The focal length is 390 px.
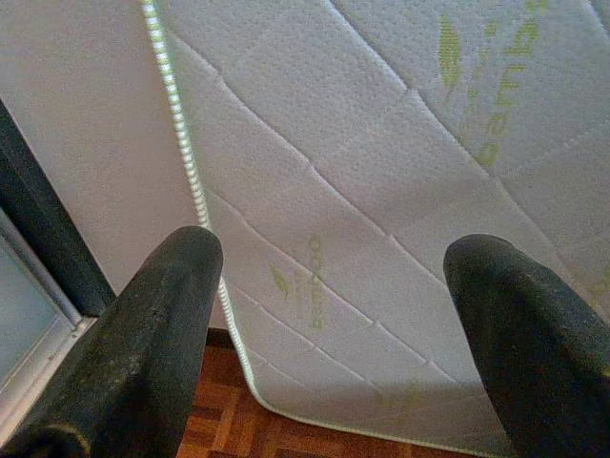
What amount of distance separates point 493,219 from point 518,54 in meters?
0.147

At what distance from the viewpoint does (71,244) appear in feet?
2.255

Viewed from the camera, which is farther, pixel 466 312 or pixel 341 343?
pixel 341 343

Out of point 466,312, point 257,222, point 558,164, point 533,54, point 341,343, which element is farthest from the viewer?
point 341,343

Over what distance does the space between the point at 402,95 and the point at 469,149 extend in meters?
0.071

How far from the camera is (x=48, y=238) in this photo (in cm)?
67.0

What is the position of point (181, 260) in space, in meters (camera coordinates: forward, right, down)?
(0.079, -0.026, 0.007)

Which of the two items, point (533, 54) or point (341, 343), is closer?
point (533, 54)

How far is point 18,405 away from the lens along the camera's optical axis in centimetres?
70.2

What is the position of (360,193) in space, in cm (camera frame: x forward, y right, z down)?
(35.7, 4.9, -3.1)

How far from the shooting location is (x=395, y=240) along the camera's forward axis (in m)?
0.391

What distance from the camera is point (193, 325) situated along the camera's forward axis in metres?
0.076

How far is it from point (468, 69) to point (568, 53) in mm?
61

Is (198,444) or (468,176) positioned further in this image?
(198,444)

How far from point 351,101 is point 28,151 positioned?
520mm

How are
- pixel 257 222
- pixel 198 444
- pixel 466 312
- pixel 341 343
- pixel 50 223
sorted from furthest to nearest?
pixel 198 444 > pixel 50 223 > pixel 341 343 > pixel 257 222 > pixel 466 312

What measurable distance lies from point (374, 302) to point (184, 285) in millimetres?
415

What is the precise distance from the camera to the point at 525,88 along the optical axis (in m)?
0.270

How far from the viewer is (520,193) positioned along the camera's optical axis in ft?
1.078

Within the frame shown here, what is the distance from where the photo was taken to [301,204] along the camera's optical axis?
0.381 metres

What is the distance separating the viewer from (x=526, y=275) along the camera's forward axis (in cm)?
7.3

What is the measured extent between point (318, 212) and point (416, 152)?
0.112 metres

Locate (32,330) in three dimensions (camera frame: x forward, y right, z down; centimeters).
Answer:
(73.1, -52.0, 19.6)
